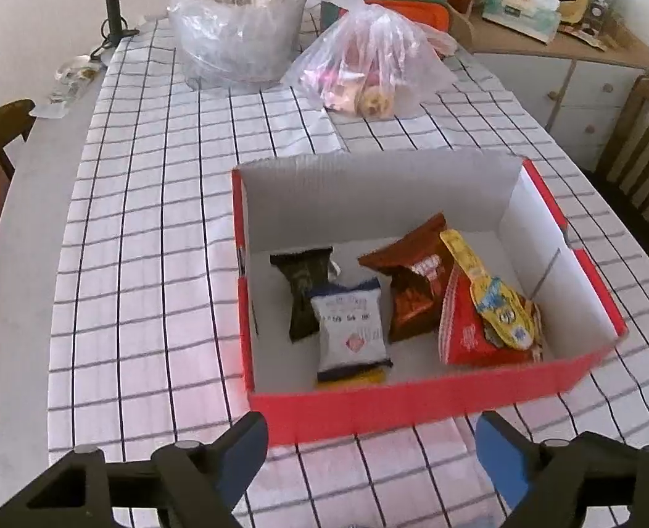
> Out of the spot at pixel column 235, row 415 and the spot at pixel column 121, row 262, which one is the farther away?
The spot at pixel column 121, row 262
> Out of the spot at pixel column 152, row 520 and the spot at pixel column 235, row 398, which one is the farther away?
The spot at pixel column 235, row 398
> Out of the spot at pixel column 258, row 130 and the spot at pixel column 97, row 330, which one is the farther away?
The spot at pixel column 258, row 130
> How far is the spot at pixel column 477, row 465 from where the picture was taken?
12.6 in
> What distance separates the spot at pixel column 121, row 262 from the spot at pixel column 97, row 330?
3.2 in
